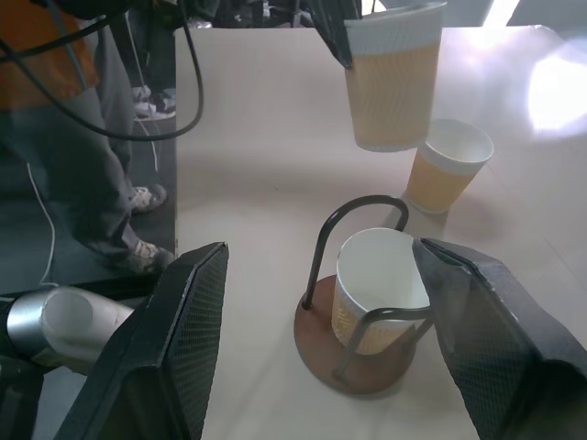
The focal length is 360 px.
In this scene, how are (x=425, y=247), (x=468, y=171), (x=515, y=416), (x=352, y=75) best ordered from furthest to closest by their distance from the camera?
(x=468, y=171), (x=352, y=75), (x=425, y=247), (x=515, y=416)

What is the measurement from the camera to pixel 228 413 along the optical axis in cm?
26.6

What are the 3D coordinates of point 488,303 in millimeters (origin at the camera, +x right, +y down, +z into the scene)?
(38, 16, 68)

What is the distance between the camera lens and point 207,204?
1.266 ft

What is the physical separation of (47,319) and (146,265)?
2.624 ft

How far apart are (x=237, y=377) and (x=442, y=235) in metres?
0.255

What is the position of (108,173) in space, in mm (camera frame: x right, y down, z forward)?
(-386, -98, 776)

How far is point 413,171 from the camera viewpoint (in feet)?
1.262

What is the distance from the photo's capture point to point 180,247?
0.345m

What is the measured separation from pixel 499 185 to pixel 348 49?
31.1cm

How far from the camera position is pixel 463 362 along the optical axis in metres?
0.076

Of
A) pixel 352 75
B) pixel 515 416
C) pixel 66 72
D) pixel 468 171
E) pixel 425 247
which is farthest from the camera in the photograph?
pixel 66 72

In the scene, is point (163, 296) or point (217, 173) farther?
point (217, 173)

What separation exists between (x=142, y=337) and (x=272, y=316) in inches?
10.28

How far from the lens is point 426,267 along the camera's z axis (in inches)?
3.69

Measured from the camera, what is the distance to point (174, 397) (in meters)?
0.063

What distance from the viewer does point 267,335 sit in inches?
11.99

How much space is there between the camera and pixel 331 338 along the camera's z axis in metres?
0.289

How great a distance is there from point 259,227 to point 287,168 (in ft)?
0.309

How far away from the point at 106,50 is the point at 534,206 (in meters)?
0.764

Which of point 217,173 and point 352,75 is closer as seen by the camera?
point 352,75

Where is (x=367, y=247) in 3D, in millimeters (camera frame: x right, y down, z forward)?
(55, 19, 251)

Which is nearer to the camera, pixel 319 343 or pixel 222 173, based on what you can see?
pixel 319 343
